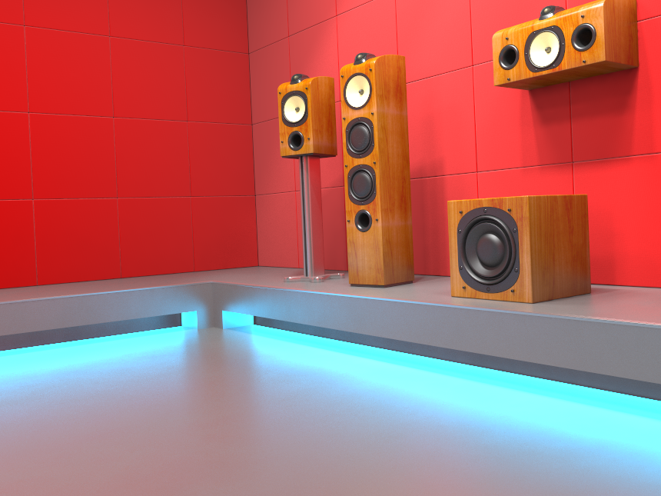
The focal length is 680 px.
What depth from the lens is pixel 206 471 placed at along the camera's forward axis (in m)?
1.56

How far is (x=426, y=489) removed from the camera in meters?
1.41

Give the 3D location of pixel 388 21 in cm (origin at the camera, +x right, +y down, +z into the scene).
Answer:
(31, -121, 363)

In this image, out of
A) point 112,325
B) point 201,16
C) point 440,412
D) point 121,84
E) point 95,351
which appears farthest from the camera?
point 201,16

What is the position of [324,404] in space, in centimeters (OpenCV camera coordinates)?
(-2, 47, 208)

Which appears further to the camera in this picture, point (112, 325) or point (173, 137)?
point (173, 137)

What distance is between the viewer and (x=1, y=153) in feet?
12.4

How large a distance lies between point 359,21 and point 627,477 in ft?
9.79

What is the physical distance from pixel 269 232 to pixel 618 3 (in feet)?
9.04

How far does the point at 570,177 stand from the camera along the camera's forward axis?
2.83 metres

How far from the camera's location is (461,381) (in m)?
2.30

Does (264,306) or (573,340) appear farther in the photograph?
(264,306)

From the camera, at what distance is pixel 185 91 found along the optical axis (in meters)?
4.47

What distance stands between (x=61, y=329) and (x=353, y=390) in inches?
72.9

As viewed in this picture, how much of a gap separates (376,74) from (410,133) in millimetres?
651

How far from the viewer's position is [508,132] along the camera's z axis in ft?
10.0

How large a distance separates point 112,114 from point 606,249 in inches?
116

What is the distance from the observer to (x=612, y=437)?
5.55ft

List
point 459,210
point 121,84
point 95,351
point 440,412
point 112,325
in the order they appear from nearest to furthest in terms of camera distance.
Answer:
point 440,412, point 459,210, point 95,351, point 112,325, point 121,84

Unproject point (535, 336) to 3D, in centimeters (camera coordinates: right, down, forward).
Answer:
(62, 27, 208)

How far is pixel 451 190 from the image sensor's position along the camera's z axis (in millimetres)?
3350

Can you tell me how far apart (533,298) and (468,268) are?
282 mm

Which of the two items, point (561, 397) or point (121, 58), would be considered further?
point (121, 58)
